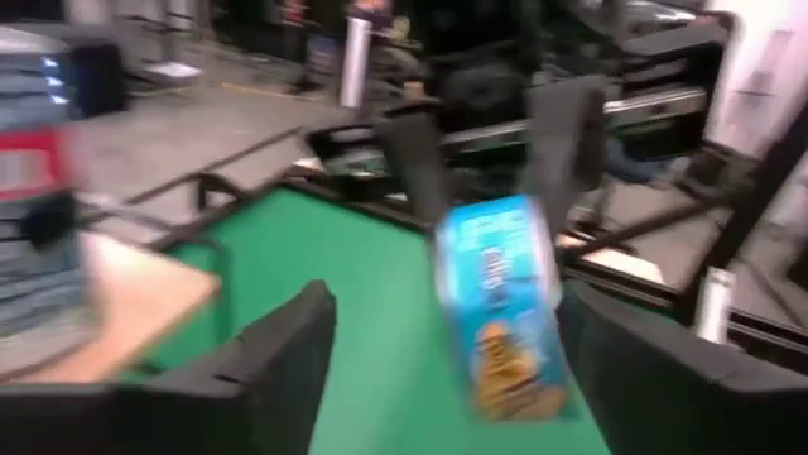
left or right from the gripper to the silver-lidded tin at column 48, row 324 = left
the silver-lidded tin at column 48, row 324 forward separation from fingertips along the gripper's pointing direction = 83 mm
